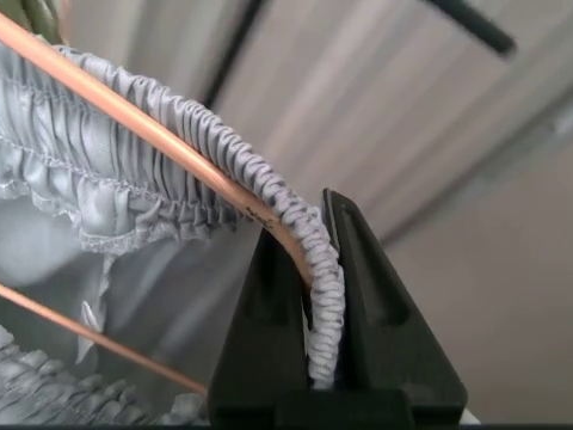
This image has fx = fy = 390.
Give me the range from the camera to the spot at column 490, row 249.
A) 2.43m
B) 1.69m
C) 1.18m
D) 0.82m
C)
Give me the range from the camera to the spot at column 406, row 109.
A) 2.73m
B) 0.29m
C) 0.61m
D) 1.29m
D)
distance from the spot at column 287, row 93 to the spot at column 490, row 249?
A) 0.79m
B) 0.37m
A)
